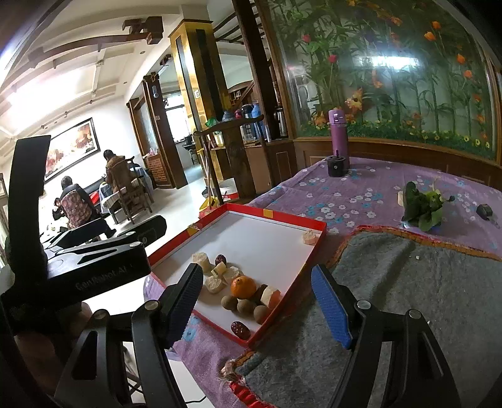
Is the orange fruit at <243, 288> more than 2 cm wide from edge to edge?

Yes.

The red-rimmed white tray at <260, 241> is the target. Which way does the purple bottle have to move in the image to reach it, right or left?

left

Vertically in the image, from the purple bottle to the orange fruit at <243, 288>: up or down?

down

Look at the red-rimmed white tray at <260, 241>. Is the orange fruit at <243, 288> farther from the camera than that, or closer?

closer

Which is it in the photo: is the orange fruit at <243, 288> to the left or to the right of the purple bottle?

left

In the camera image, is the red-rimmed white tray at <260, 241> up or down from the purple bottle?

down

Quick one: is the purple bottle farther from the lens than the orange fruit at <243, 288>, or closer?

farther

